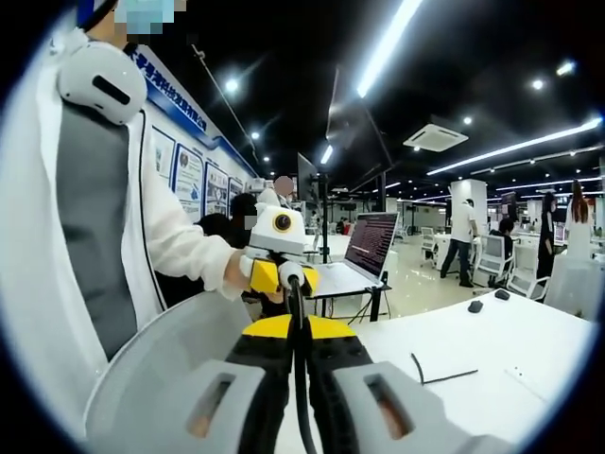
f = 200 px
Prompt: Tell me the distance from the viewpoint to the point at <340, 98>.
Response: Approx. 0.56 meters

Prompt: Tell me the distance from the viewpoint to the point at <414, 281>.
Response: Approx. 3.16 meters

Prompt: Tell me the distance from the viewpoint to the point at <196, 175>.
Response: Approx. 2.30 meters

Prompt: Tell me the distance from the viewpoint to the point at <449, 185>.
Response: Approx. 4.94 meters

Prompt: Tell me the distance from the viewpoint to the point at <459, 220>.
Response: Approx. 2.67 meters

Prompt: Tell me the distance from the viewpoint to the point at <323, 116>.
Response: Approx. 2.84 meters

Prompt: Please tell me the depth of the point at <180, 235> as seen from the camera.
Response: Approx. 0.34 meters

Prompt: How far do you reckon the point at <180, 235> is from the point at <196, 175>?
Response: Approx. 2.37 meters

